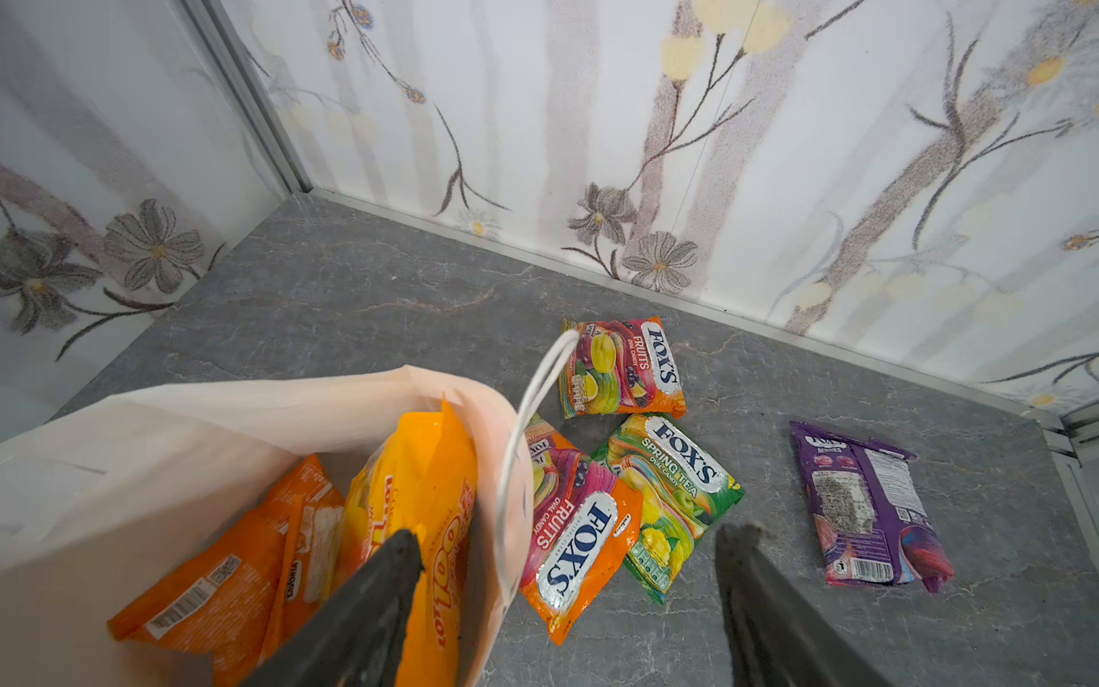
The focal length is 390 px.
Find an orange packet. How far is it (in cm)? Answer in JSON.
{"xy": [620, 373], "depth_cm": 44.4}
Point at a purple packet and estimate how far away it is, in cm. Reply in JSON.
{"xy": [879, 542], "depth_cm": 37.4}
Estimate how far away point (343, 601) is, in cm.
7.4
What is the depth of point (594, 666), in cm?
33.6
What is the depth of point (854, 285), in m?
0.493
